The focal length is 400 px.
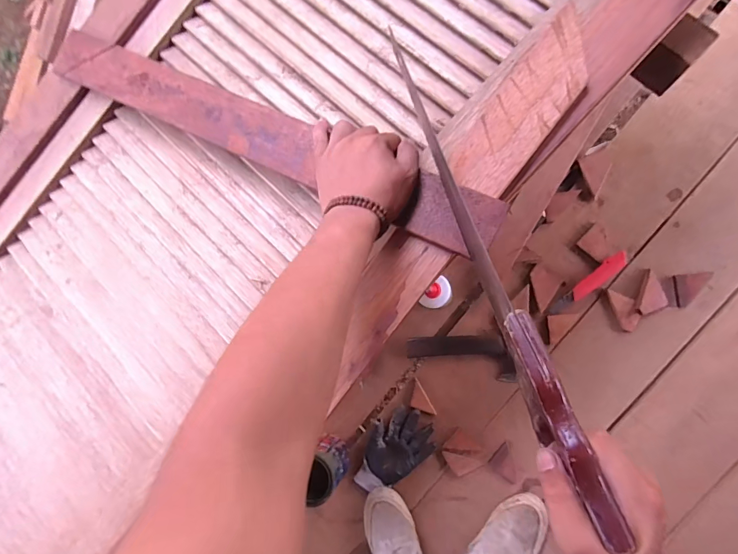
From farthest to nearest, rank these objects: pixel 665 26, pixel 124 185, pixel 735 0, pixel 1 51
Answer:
pixel 1 51 → pixel 735 0 → pixel 124 185 → pixel 665 26

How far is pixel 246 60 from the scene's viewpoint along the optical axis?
50.4cm

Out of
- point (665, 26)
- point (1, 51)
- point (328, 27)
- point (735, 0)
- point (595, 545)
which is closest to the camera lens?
point (595, 545)

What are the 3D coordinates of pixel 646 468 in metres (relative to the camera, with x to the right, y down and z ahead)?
(0.567, 0.392, 0.809)

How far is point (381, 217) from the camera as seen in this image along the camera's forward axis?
1.219 ft

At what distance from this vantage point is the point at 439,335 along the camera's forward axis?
916 millimetres

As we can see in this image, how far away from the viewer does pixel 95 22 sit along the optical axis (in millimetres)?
517

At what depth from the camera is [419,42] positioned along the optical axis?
1.498ft

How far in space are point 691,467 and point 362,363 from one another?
0.811 meters

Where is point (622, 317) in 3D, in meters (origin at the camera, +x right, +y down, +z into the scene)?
(0.523, 0.084, 0.817)

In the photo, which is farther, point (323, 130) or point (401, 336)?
point (401, 336)

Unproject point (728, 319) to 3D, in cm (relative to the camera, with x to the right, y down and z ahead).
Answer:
(70.8, 8.3, 77.9)

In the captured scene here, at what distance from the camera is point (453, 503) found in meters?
0.886

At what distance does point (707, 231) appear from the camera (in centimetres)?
79.5

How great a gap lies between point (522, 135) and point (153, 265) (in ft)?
1.555

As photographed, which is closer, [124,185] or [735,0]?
[124,185]

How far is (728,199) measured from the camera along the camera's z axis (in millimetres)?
782

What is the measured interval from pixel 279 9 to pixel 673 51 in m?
0.455

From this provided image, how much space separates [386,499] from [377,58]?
2.789 feet

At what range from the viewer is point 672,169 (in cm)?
81.1

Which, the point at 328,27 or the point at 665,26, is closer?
the point at 665,26

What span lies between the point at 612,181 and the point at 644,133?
11.2 cm

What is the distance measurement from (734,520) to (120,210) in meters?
1.213
